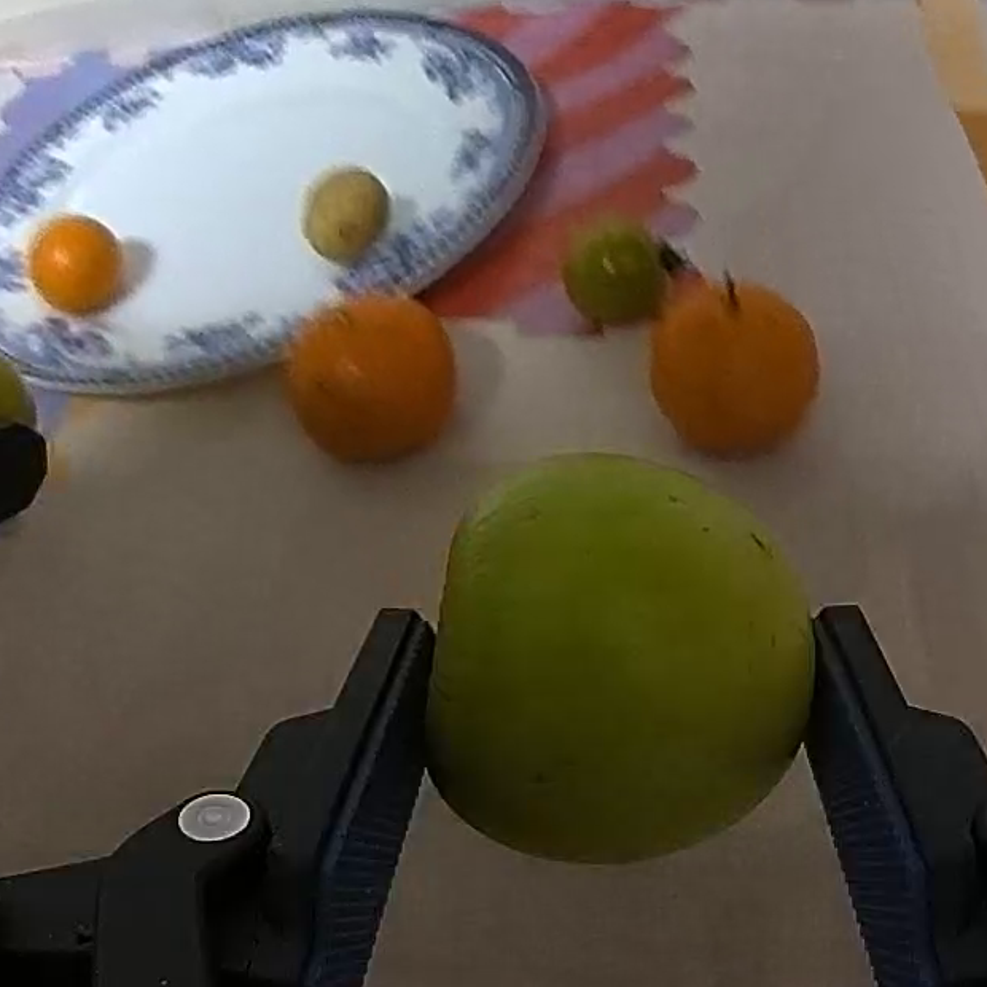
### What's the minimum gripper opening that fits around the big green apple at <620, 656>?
About 3.9 centimeters across.

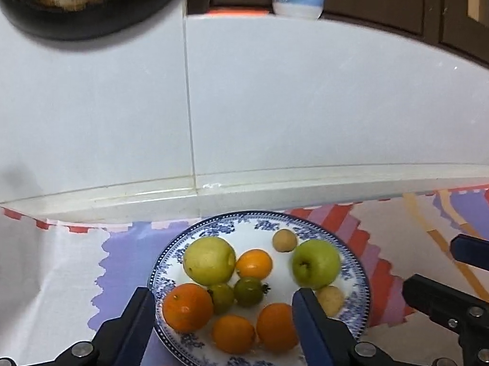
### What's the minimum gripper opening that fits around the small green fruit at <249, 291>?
About 2.7 centimeters across.

